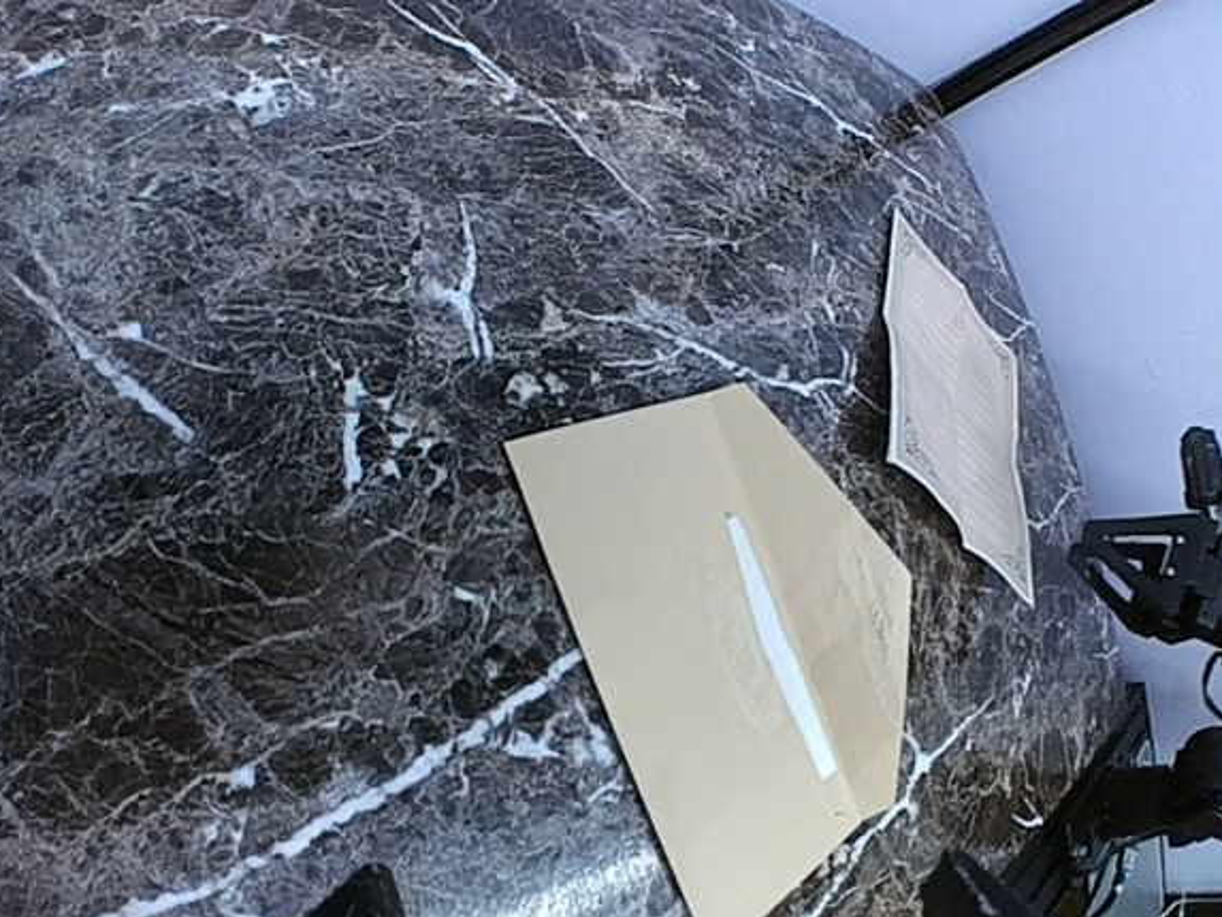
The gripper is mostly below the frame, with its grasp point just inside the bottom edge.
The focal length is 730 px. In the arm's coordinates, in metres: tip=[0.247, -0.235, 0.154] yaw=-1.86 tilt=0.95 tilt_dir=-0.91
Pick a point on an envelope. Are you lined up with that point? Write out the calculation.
Envelope: pixel (736, 598)
Spot straight below the gripper: (366, 808)
Offset right in the image ≈ 0.150 m
Offset up in the image ≈ 0.082 m
Image right, in the arm's axes = (cos(yaw), sin(yaw)) = (cos(-1.86), sin(-1.86)) = (-0.285, -0.958)
Image up, in the arm's axes = (-sin(yaw), cos(yaw)) = (0.958, -0.285)
Move = offset right · image right + offset up · image up = 0.150 · (-0.285, -0.958) + 0.082 · (0.958, -0.285) = (0.036, -0.167) m
Goal = tip + move = (0.247, -0.235) + (0.036, -0.167) = (0.283, -0.402) m
Distance to move = √(0.036² + (-0.167)²) = 0.171 m
Lined up (within 0.02 m)? 0.171 ≥ 0.02, so no
